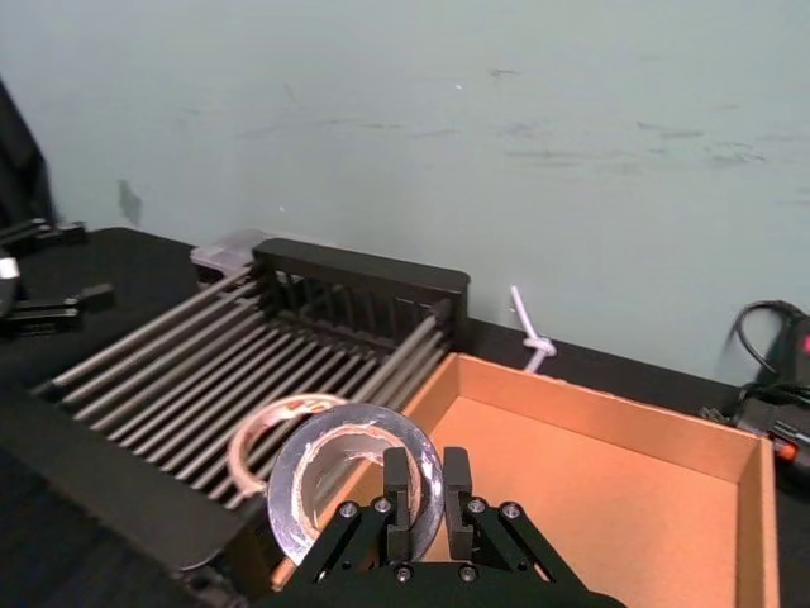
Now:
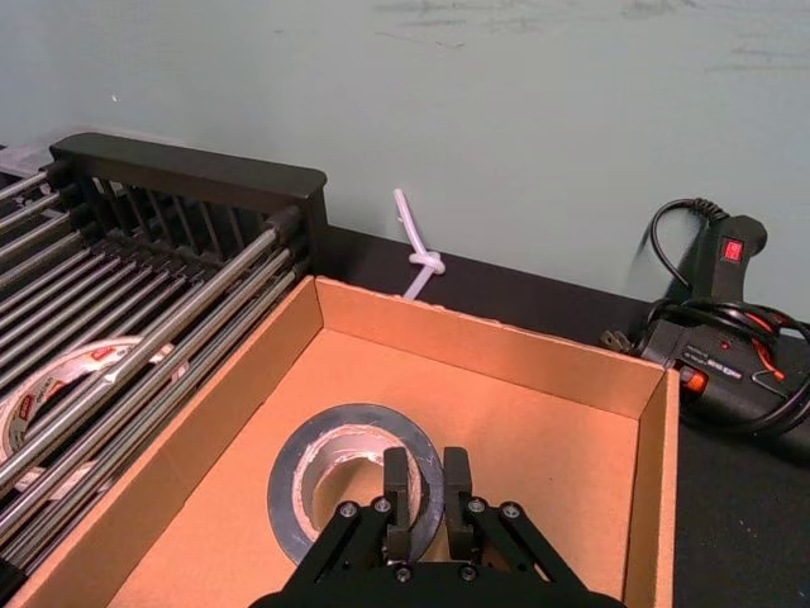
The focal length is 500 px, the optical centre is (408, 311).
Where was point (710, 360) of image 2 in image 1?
[798, 433]
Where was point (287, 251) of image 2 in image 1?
[441, 333]
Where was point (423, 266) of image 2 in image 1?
[536, 349]
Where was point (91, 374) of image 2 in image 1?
[288, 420]
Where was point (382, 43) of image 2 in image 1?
[512, 178]
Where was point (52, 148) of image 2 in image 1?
[254, 250]
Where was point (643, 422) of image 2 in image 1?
[742, 485]
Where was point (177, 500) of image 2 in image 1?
hidden
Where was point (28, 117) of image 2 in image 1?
[208, 221]
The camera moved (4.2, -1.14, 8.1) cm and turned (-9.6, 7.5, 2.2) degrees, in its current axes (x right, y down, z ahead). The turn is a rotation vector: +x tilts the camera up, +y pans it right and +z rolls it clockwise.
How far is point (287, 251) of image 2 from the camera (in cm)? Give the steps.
Same point in image 1: (441, 333)
Lens distortion: small
Without the rotation = (441, 333) rotated by (9.6, -7.5, -2.2) degrees = (375, 249)
Shift in x = 375 - 287 = 88 px
Pixels from centre = 375 - 408 = -33 px
Depth = (focal length * move right - pixels from centre * move ahead) / shift = (500 * 4.2 - (-33) * 8.1) / 88 = (2100 - (-267.3)) / 88 = 2367.3 / 88 = 26.9 cm
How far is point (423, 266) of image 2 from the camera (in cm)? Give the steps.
Same point in image 1: (536, 349)
Lens distortion: small
Without the rotation = (536, 349) rotated by (9.6, -7.5, -2.2) degrees = (468, 261)
Shift in x = 468 - 423 = 45 px
Pixels from centre = 468 - 408 = 60 px
Depth = (focal length * move right - pixels from centre * move ahead) / shift = (500 * 4.2 - 60 * 8.1) / 45 = (2100 - 486) / 45 = 1614 / 45 = 35.9 cm
